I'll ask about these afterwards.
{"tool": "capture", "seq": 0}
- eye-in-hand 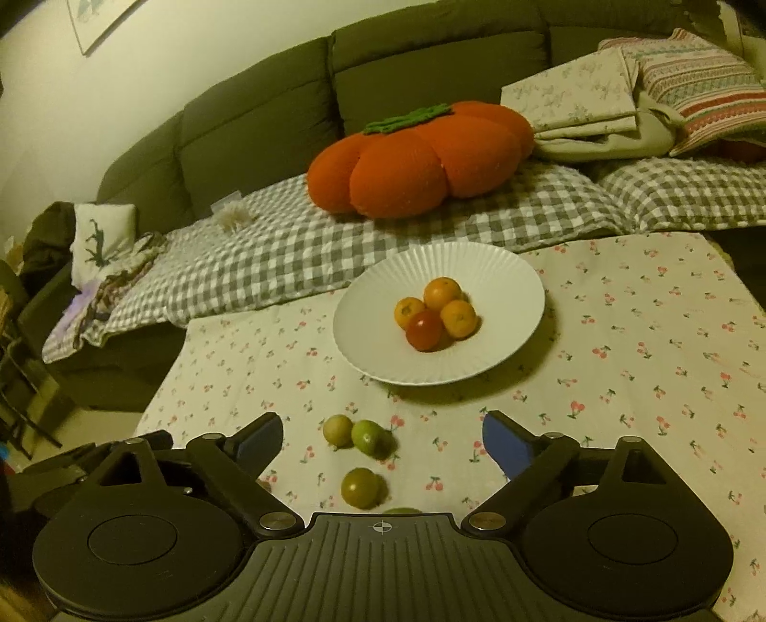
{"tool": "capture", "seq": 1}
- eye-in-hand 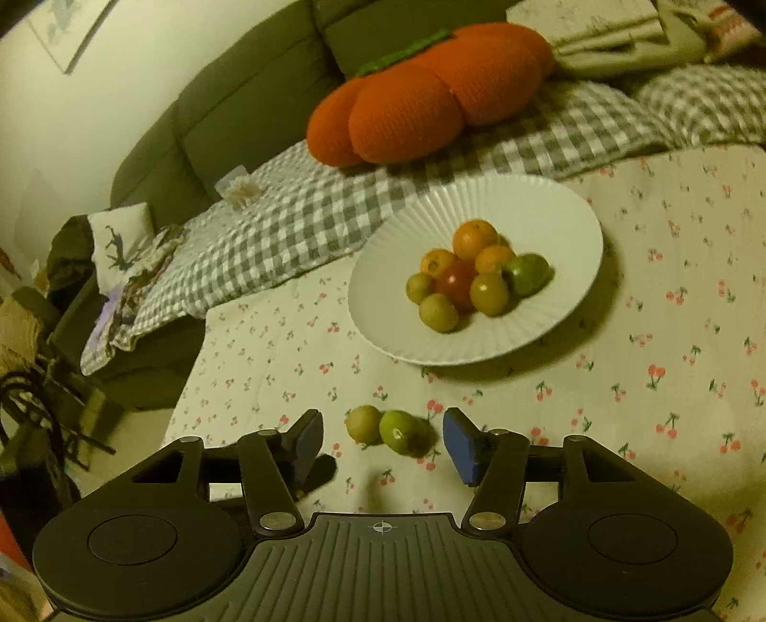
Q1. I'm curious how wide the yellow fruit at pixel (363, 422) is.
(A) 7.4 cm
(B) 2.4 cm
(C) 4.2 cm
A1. B

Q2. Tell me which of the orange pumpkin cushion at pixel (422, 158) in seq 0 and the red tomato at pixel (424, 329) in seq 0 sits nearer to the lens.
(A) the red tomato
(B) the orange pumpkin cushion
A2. A

